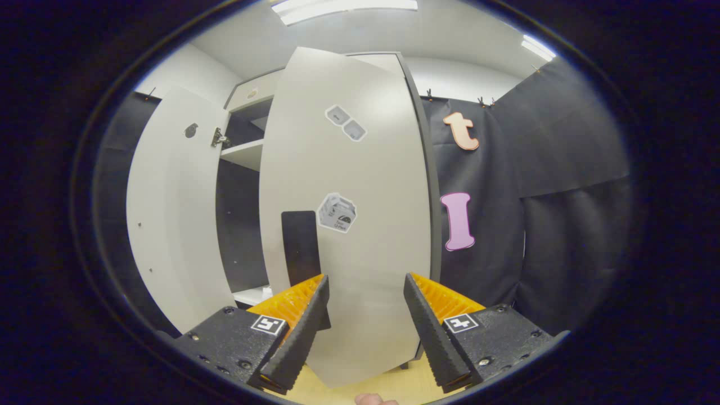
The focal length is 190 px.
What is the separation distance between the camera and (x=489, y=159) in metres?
0.765

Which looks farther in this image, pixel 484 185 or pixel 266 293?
pixel 484 185

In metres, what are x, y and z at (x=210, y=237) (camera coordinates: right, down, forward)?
(-0.367, 0.084, 0.316)

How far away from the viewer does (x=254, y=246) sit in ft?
1.686

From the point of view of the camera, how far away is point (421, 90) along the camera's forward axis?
0.873 m

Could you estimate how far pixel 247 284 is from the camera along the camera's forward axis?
430 mm

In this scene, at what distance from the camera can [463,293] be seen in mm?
740

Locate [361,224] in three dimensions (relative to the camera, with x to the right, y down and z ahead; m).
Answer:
(0.001, 0.030, 0.266)

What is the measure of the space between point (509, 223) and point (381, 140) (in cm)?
91.7

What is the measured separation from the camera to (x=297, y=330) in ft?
0.223

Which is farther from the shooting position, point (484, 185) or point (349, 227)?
point (484, 185)

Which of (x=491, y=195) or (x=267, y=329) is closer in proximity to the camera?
(x=267, y=329)

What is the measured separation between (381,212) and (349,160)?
104 mm

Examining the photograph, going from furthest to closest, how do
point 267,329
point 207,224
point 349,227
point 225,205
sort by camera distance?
point 225,205 > point 207,224 > point 349,227 > point 267,329

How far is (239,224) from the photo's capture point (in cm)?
45.0

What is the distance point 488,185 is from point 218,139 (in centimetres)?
112.8

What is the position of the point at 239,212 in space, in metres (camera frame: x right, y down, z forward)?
(-0.369, 0.020, 0.455)

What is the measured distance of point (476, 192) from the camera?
763 mm

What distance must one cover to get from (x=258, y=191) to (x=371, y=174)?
0.495 metres

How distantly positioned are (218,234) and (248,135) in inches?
14.36

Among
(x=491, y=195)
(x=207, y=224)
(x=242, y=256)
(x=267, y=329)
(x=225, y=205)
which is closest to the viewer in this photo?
(x=267, y=329)

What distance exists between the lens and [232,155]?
0.376 meters

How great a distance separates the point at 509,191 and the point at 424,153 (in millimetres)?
832
